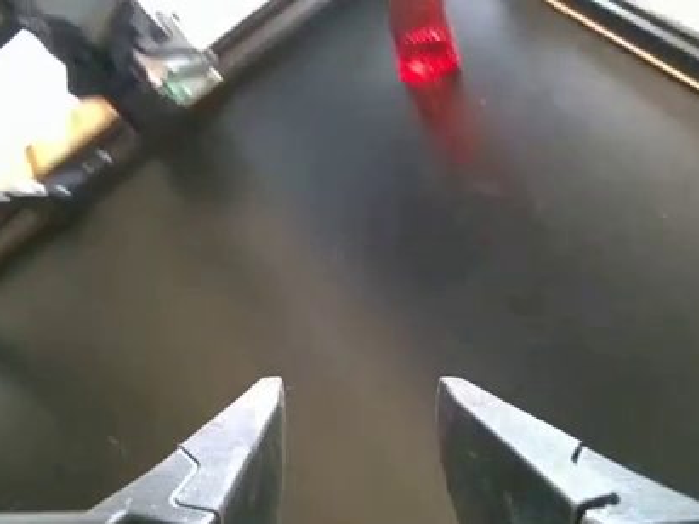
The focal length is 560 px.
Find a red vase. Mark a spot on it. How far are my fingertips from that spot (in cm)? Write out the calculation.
Where the fingertips would meet: pixel (374, 401), depth ~ 10.9 cm
Red vase: pixel (429, 58), depth ~ 49.3 cm
Ahead = object depth - fingertip depth = 49.3 - 10.9 = 38.4 cm
Right of the fingertips ~ 8.7 cm
Down from the fingertips ~ -24.1 cm
Total distance = sqrt(ahead**2 + right**2 + down**2) = sqrt(38.4**2 + 8.7**2 + (-24.1)**2) = 46.2 cm
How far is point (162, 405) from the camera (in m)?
0.465
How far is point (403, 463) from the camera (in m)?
0.373
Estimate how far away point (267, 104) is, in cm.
57.4
